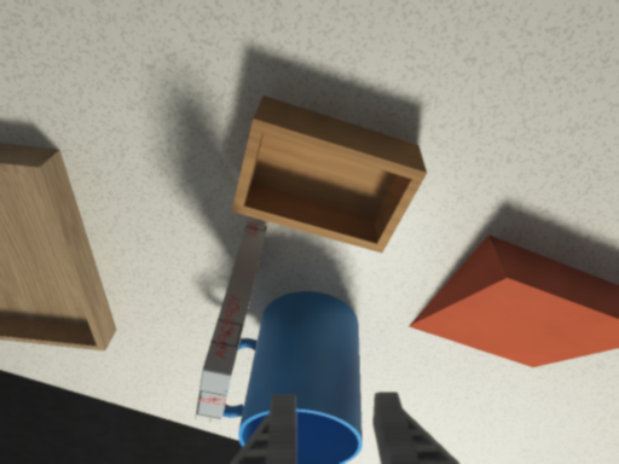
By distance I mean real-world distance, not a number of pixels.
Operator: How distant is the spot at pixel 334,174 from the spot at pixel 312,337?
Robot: 0.14 m
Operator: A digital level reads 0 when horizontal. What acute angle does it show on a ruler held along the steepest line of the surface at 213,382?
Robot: 0°
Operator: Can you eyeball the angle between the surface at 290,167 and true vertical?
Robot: 90°
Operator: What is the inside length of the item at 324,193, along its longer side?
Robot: 0.10 m
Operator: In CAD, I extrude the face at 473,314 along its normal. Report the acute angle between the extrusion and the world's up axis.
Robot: 21°
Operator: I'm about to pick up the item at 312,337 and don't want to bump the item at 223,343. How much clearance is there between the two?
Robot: 0.03 m
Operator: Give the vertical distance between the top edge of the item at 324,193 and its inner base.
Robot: 0.03 m
